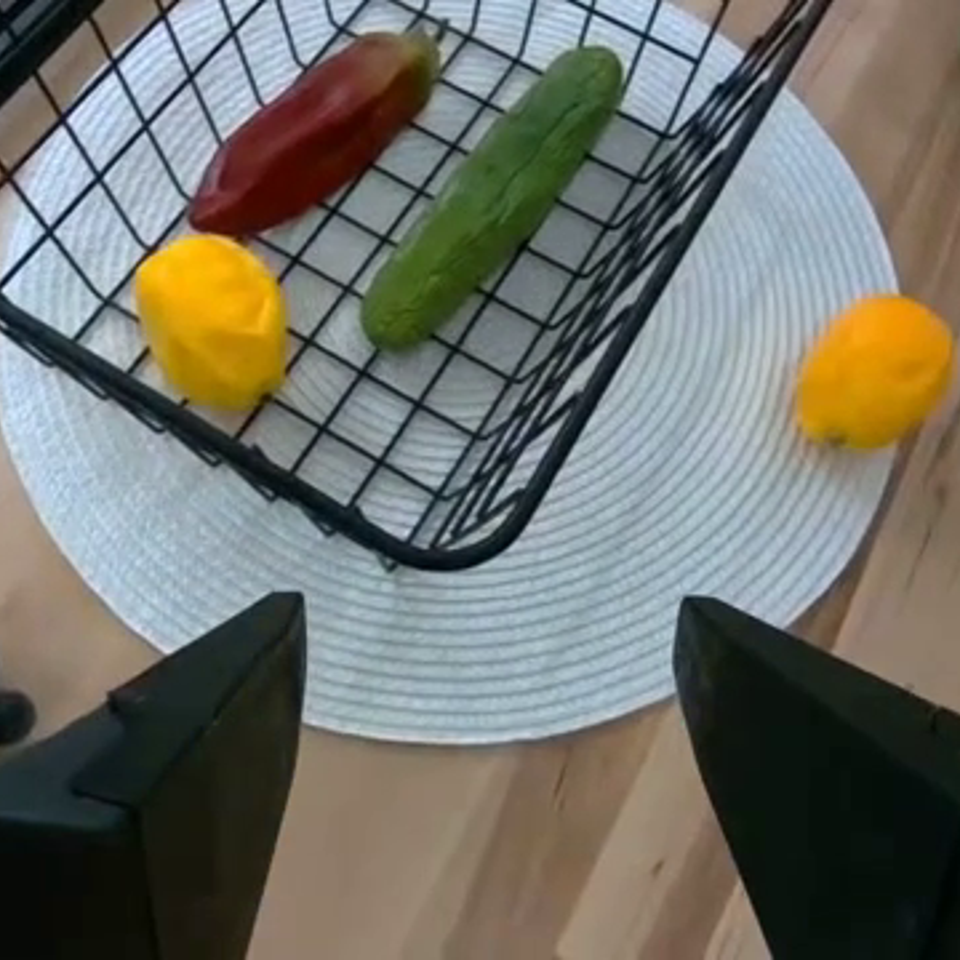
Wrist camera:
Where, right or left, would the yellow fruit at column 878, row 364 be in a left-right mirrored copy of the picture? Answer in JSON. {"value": "left"}
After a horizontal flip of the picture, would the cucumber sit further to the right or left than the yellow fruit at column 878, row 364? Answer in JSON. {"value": "right"}
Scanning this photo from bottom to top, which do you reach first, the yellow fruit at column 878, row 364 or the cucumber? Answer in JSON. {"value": "the yellow fruit"}
